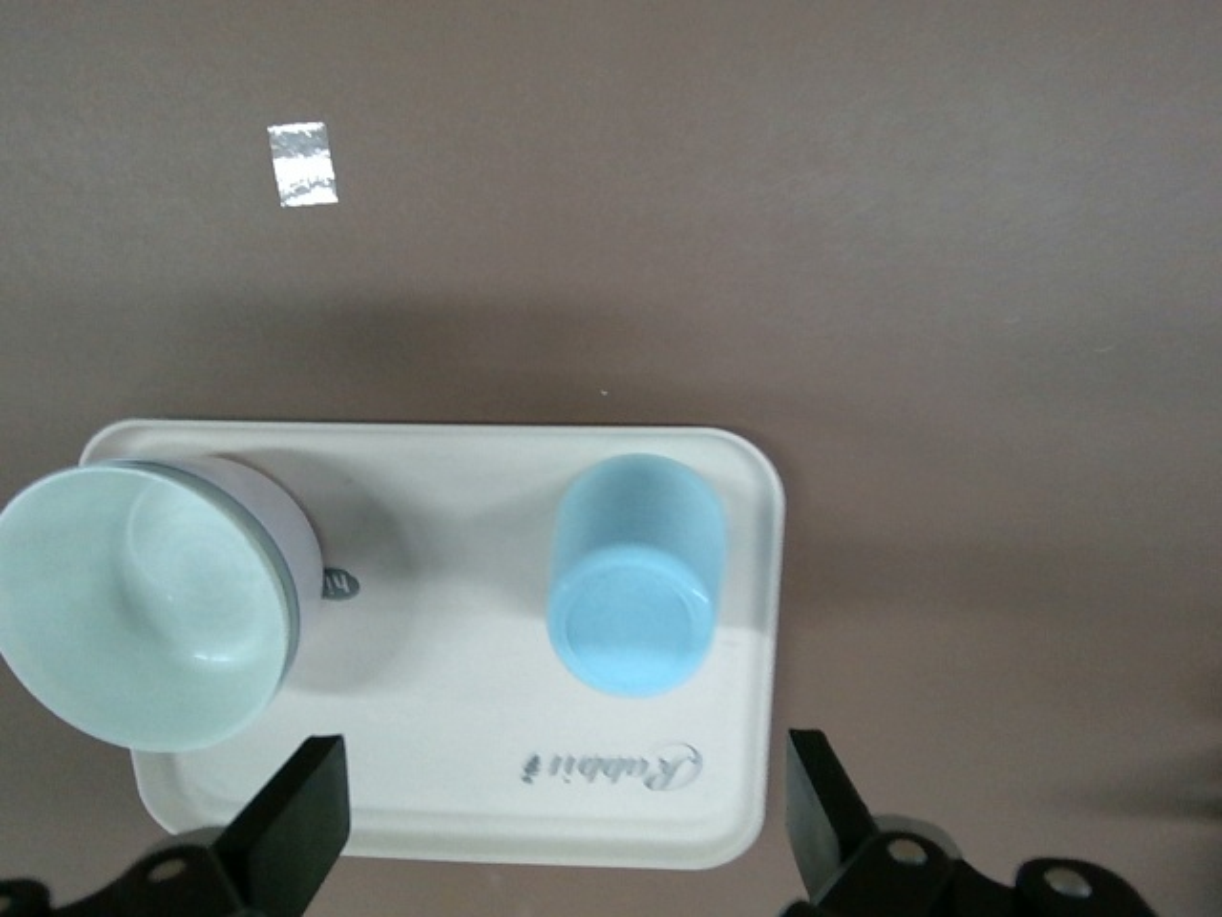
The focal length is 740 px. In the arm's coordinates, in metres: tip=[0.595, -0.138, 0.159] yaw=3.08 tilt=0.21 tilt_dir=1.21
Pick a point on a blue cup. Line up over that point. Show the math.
Blue cup: at (636, 593)
Where the gripper would land: (600, 589)
Offset right in the picture ≈ 0.012 m
Offset up in the picture ≈ -0.002 m
Picture right, in the arm's axes = (cos(yaw), sin(yaw)) = (cos(3.08), sin(3.08)) = (-0.998, 0.062)
Picture up, in the arm's axes = (-sin(yaw), cos(yaw)) = (-0.062, -0.998)
Move = offset right * picture right + offset up * picture up = 0.012 * (-0.998, 0.062) + (-0.002) * (-0.062, -0.998) = (-0.012, 0.003) m
Target = tip + move = (0.595, -0.138) + (-0.012, 0.003) = (0.583, -0.135) m
Length of the move = sqrt((-0.012)^2 + 0.003^2) = 0.012 m
Already lined up (within 0.02 m)? 0.012 < 0.02, so yes
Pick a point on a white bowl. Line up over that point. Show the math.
White bowl: at (144, 602)
Where the gripper would land: (600, 589)
Offset right in the picture ≈ -0.200 m
Offset up in the picture ≈ -0.034 m
Picture right, in the arm's axes = (cos(yaw), sin(yaw)) = (cos(3.08), sin(3.08)) = (-0.998, 0.062)
Picture up, in the arm's axes = (-sin(yaw), cos(yaw)) = (-0.062, -0.998)
Move = offset right * picture right + offset up * picture up = -0.200 * (-0.998, 0.062) + (-0.034) * (-0.062, -0.998) = (0.202, 0.022) m
Target = tip + move = (0.595, -0.138) + (0.202, 0.022) = (0.797, -0.116) m
Length of the move = sqrt(0.202^2 + 0.022^2) = 0.203 m
Already lined up (within 0.02 m)? 0.203 >= 0.02, so no
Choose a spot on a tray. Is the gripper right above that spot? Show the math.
Tray: at (442, 736)
Where the gripper would land: (600, 589)
Offset right in the picture ≈ -0.087 m
Offset up in the picture ≈ -0.120 m
Picture right, in the arm's axes = (cos(yaw), sin(yaw)) = (cos(3.08), sin(3.08)) = (-0.998, 0.062)
Picture up, in the arm's axes = (-sin(yaw), cos(yaw)) = (-0.062, -0.998)
Move = offset right * picture right + offset up * picture up = -0.087 * (-0.998, 0.062) + (-0.120) * (-0.062, -0.998) = (0.094, 0.114) m
Target = tip + move = (0.595, -0.138) + (0.094, 0.114) = (0.689, -0.024) m
Length of the move = sqrt(0.094^2 + 0.114^2) = 0.148 m
Lined up (within 0.02 m)? 0.148 >= 0.02, so no
